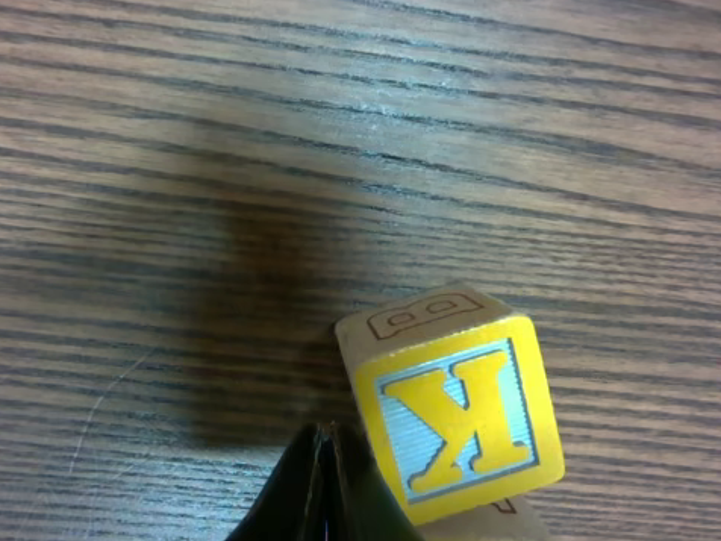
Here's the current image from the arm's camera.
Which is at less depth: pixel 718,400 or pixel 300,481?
pixel 300,481

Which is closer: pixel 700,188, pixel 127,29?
pixel 127,29

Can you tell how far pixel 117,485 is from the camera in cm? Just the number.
10.3

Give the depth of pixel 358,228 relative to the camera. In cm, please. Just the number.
10.3

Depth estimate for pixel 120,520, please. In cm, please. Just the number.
10.5

